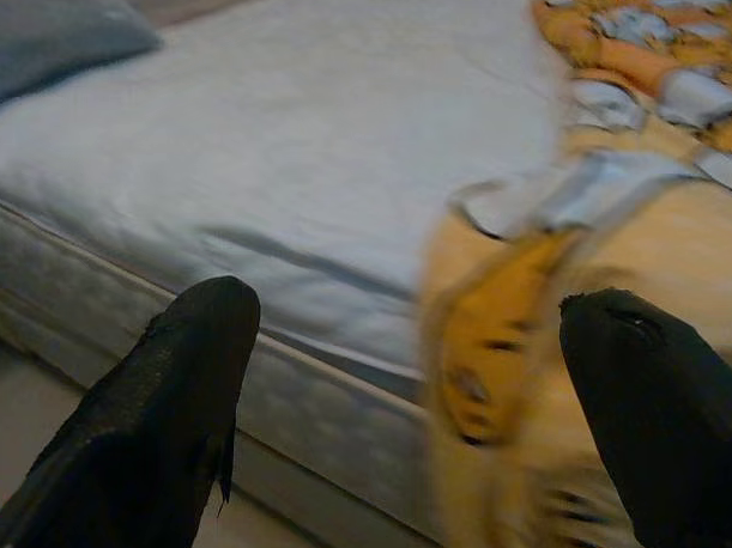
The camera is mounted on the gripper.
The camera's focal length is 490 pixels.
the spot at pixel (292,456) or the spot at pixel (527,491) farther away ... the spot at pixel (292,456)
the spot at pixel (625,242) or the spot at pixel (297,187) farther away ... the spot at pixel (297,187)
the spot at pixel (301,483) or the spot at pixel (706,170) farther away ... the spot at pixel (301,483)
